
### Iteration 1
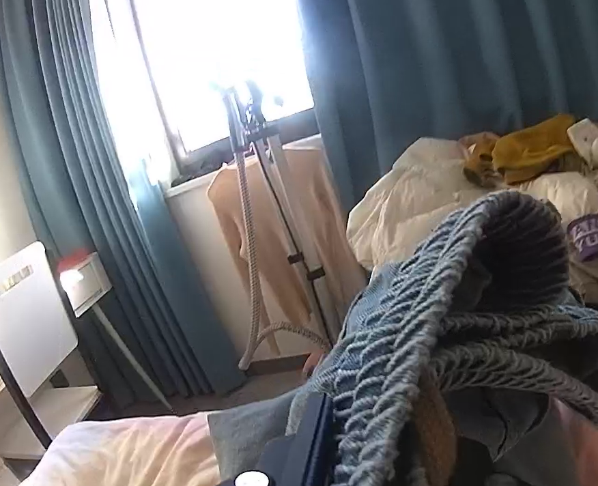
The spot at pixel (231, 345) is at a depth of one hundred sixty-four centimetres.

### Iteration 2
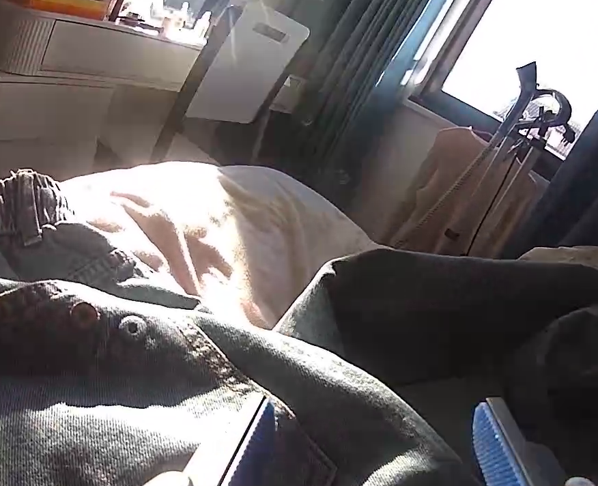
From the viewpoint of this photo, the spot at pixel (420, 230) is one hundred thirty-eight centimetres away.
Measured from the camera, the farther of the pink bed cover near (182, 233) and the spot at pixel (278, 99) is the spot at pixel (278, 99).

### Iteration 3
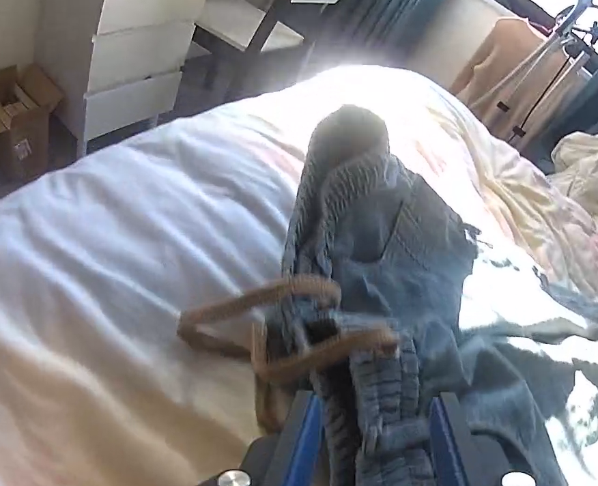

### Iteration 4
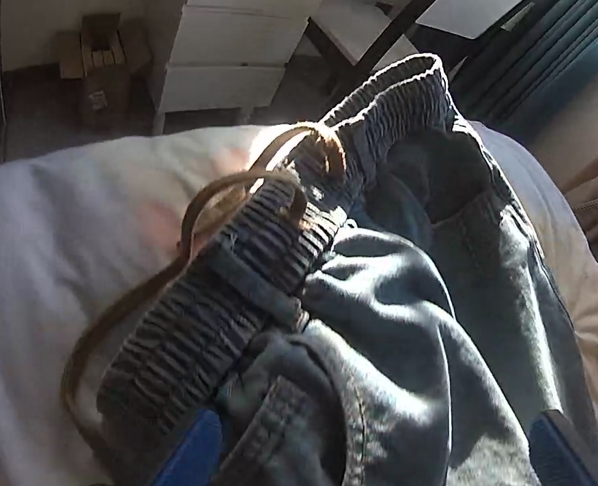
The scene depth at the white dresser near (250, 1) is eighty-four centimetres.
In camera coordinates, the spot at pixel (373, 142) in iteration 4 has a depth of twenty-eight centimetres.

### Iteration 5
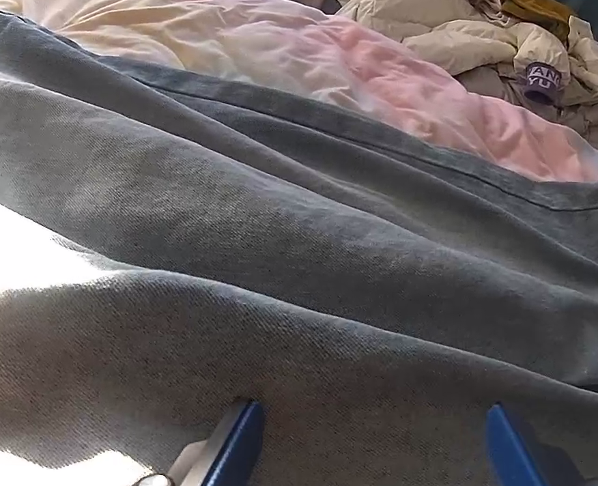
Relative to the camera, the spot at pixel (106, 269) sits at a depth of eleven centimetres.
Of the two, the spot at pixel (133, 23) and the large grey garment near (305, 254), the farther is the spot at pixel (133, 23).
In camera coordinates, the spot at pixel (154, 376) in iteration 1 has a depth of one hundred sixty-four centimetres.
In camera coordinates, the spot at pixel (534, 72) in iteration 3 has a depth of one hundred twenty-seven centimetres.
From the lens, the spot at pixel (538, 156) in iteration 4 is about one hundred thirty-eight centimetres away.
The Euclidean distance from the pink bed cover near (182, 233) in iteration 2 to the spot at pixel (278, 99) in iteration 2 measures one hundred twenty-nine centimetres.
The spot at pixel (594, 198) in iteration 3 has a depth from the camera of one hundred two centimetres.
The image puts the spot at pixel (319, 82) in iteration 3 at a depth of fifty-eight centimetres.
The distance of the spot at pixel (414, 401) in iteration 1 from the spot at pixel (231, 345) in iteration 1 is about one hundred sixty-three centimetres.
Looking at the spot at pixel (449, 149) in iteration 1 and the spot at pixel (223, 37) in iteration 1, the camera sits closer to the spot at pixel (449, 149) in iteration 1.
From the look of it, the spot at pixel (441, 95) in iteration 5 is thirty-six centimetres from the camera.
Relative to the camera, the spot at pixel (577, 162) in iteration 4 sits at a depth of one hundred twenty-four centimetres.
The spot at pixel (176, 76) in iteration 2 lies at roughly one hundred eleven centimetres from the camera.
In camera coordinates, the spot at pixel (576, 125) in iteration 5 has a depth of seventy-seven centimetres.
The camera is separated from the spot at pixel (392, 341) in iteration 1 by ten centimetres.
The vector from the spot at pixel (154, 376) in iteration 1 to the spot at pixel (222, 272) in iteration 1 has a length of fifty-six centimetres.
